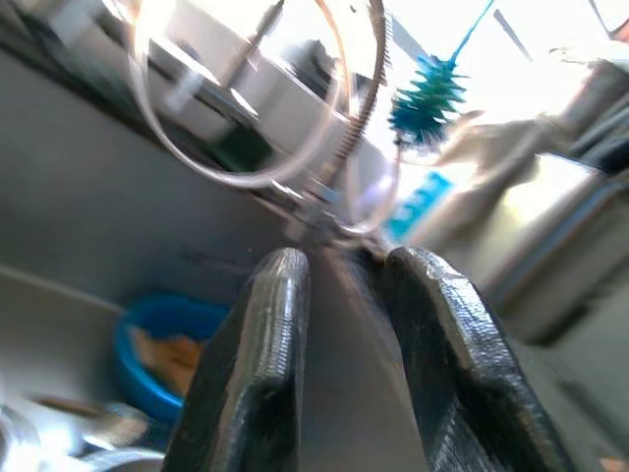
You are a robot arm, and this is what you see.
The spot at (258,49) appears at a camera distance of 421 millimetres.
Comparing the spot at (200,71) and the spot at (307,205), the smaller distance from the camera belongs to the spot at (307,205).
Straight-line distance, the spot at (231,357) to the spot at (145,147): 399 millimetres.
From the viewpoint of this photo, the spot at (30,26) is 348 millimetres away.
